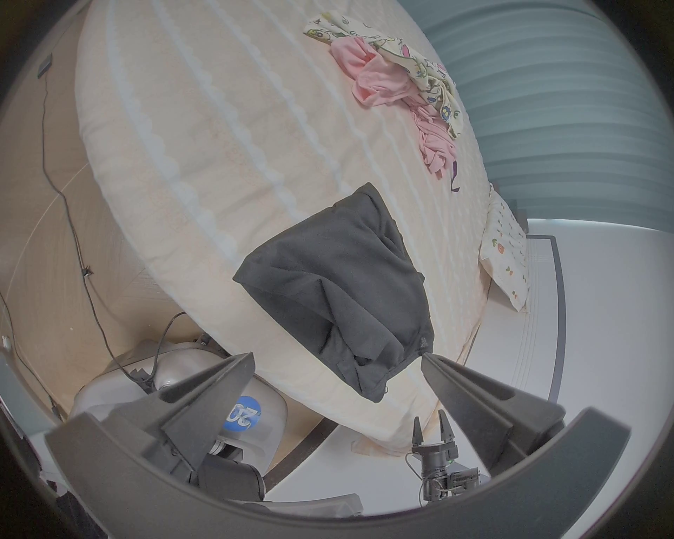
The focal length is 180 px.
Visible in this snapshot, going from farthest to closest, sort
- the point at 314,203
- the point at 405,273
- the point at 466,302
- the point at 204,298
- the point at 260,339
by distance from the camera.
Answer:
the point at 466,302 > the point at 405,273 > the point at 314,203 > the point at 260,339 > the point at 204,298

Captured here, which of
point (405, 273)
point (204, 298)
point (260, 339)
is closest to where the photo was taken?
point (204, 298)

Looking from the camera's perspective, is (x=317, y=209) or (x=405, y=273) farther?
(x=405, y=273)

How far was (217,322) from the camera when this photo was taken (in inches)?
5.92

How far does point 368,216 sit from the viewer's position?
204 mm

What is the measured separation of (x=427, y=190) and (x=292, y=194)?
315 millimetres

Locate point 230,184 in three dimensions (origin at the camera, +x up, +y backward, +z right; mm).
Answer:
(78, -143, -96)

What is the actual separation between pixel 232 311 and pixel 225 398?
4.15 inches

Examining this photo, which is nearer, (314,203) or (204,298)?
(204,298)

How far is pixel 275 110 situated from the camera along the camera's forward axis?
6.15 inches

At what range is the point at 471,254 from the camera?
588 mm

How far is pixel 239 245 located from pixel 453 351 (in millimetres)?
760

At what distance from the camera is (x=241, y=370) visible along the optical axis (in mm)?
80

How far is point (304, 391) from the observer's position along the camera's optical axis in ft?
0.700

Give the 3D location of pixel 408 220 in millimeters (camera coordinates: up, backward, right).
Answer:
(90, -312, 131)

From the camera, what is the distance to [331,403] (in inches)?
9.44

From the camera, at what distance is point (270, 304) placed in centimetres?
16.1

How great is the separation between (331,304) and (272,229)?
96mm

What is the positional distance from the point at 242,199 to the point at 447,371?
19.5cm

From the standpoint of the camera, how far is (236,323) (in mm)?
159

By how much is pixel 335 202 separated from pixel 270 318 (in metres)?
0.153

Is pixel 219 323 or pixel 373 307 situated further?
pixel 373 307

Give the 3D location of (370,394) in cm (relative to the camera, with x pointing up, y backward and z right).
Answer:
(-19.5, -24.8, 5.3)
